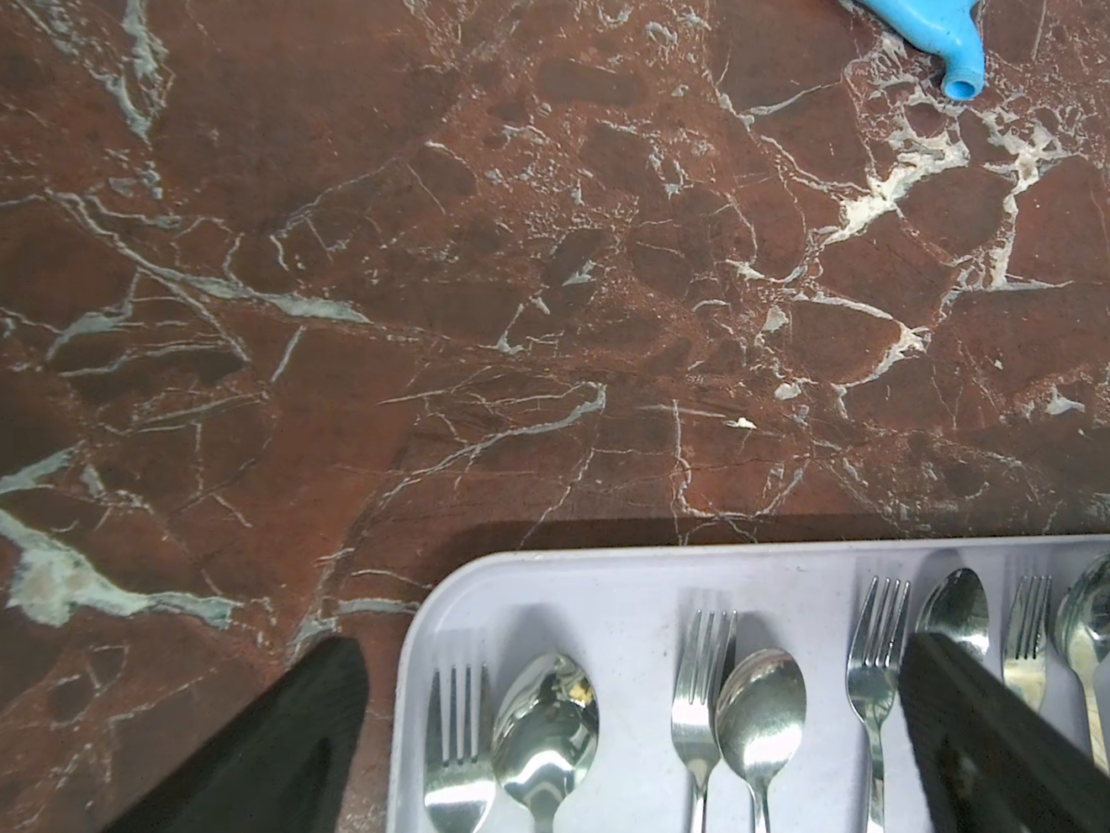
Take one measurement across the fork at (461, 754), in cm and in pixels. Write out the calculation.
Real size ~ 2.2 cm
Opposite edges: (426, 756), (490, 754)
Apparent size = sqrt((490 - 426)**2 + (756 - 754)**2) = 64 px
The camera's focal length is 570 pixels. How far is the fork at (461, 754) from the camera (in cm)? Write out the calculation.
Depth = focal length * real size / apparent size = 570 * 2.2 / 64 = 19.6 cm
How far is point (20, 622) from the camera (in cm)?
18.0
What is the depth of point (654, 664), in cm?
21.9
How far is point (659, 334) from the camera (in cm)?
25.1
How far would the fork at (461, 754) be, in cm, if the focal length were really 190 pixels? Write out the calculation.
Depth = focal length * real size / apparent size = 190 * 2.2 / 64 = 6.5 cm
